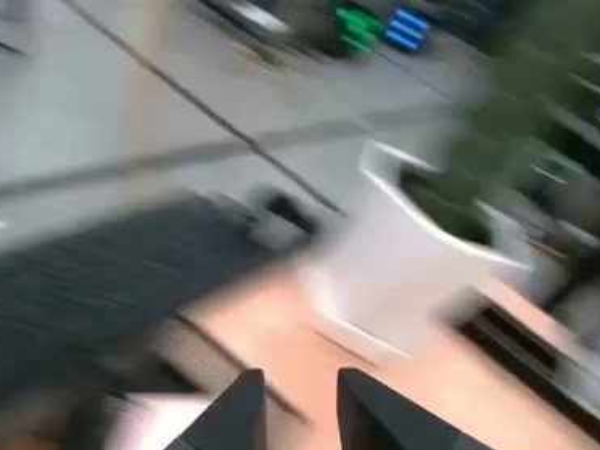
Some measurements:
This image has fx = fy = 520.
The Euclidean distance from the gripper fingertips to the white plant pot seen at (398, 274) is 12.2 inches.
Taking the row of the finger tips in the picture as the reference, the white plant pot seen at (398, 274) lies above it.
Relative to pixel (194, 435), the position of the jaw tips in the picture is higher.
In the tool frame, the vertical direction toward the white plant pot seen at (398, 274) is down.
